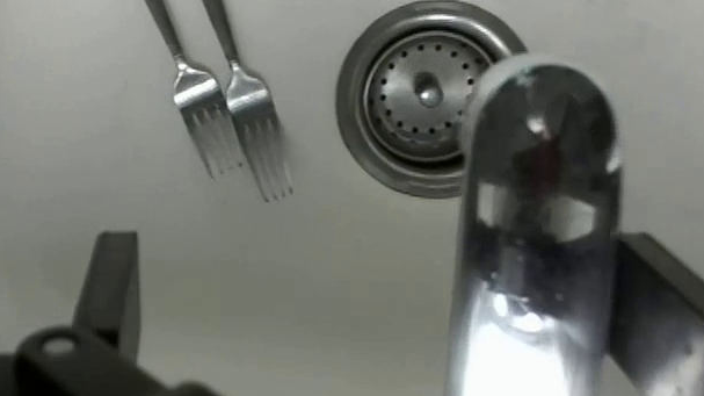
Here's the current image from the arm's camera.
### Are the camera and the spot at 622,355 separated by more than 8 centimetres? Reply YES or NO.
YES

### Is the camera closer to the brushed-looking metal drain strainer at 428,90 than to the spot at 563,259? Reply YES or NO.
NO

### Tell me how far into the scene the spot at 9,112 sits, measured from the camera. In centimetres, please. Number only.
48.5

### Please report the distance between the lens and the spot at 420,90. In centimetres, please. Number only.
50.8

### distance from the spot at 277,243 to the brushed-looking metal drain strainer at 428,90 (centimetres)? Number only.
12.6

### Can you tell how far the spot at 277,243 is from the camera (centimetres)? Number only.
51.2

